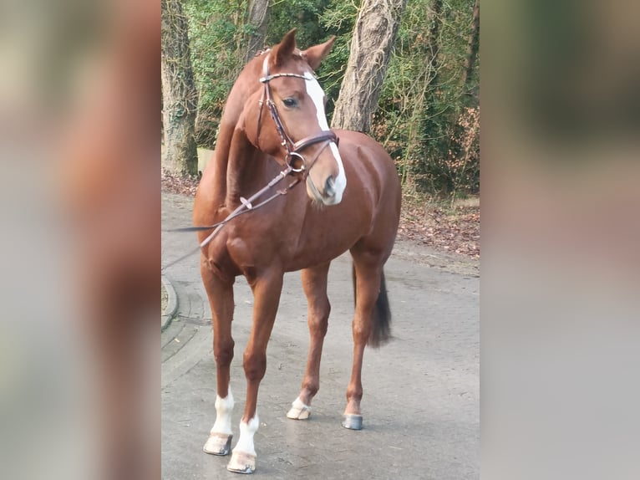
Depth estimate for the chestnut horse at (290, 227), please. Use feet. 14.9 ft
